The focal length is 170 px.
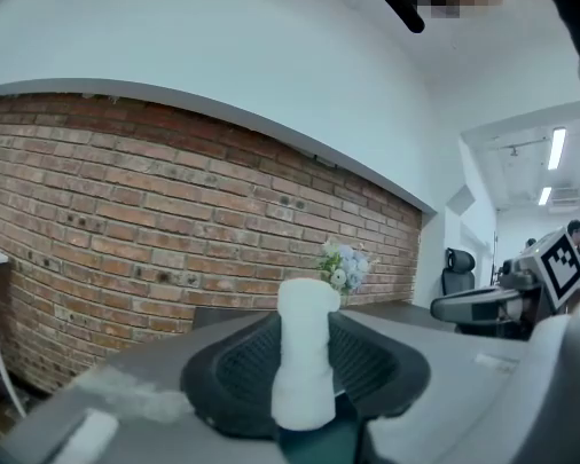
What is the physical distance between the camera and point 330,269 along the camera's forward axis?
19.62 inches

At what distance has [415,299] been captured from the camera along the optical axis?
103.0 centimetres

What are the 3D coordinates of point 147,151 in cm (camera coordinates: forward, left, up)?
(45.9, 48.6, 26.4)

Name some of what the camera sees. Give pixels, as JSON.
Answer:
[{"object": "cylinder", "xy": [304, 379]}]

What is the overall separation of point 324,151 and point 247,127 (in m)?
0.31

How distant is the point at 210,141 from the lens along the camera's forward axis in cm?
54.6

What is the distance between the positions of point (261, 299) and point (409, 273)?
1.03 metres

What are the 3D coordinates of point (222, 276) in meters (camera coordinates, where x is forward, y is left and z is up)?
(0.574, 0.232, -0.156)

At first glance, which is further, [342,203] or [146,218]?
[342,203]

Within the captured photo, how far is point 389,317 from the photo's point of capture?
2.234ft

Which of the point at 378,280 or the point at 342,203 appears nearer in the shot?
the point at 342,203

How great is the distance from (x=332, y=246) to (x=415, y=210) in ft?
3.31

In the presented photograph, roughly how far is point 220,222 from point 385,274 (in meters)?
0.92

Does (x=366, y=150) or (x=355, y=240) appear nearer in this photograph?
(x=366, y=150)

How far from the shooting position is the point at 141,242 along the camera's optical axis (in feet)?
1.52

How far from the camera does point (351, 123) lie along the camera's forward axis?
640mm

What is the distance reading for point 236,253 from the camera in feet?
1.95

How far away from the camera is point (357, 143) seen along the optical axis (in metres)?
0.65
